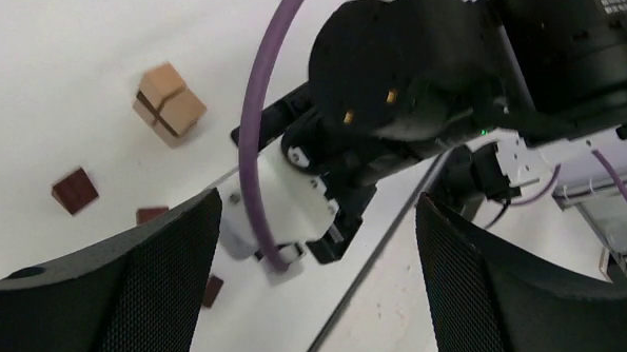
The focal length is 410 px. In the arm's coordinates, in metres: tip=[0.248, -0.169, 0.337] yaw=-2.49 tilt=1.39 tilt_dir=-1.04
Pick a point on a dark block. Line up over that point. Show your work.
Dark block: at (74, 190)
Spot straight below the gripper: (249, 233)
Gap right in the image ≈ -0.082 m
Gap up in the image ≈ 0.082 m
Image right, in the arm's axes = (cos(yaw), sin(yaw)) = (cos(-2.49), sin(-2.49)) = (-0.795, -0.606)
Image up, in the arm's axes = (-sin(yaw), cos(yaw)) = (0.606, -0.795)
Move = gap right · image right + gap up · image up = -0.082 · (-0.795, -0.606) + 0.082 · (0.606, -0.795) = (0.115, -0.015) m
Goal = tip + move = (0.248, -0.169) + (0.115, -0.015) = (0.363, -0.184) m
Length of the move = √(0.115² + (-0.015)²) = 0.116 m
Already lined up (within 0.02 m)? 0.116 ≥ 0.02, so no
